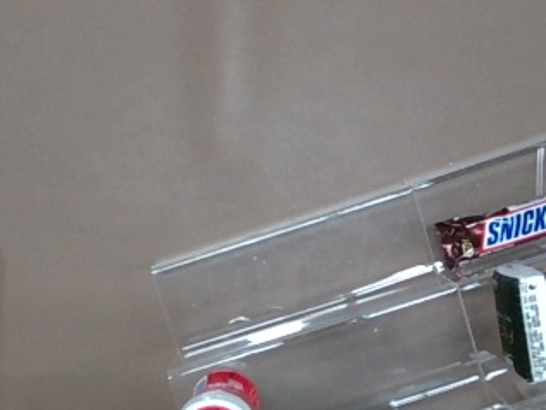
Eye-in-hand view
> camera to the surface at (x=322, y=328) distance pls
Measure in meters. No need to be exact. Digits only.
0.57
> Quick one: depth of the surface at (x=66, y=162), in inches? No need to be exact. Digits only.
23
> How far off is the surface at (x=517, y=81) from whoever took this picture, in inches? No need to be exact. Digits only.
23
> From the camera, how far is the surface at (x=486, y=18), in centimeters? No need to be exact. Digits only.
58
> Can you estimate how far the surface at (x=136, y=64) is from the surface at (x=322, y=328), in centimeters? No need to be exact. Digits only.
27
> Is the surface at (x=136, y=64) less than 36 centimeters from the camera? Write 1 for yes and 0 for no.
0
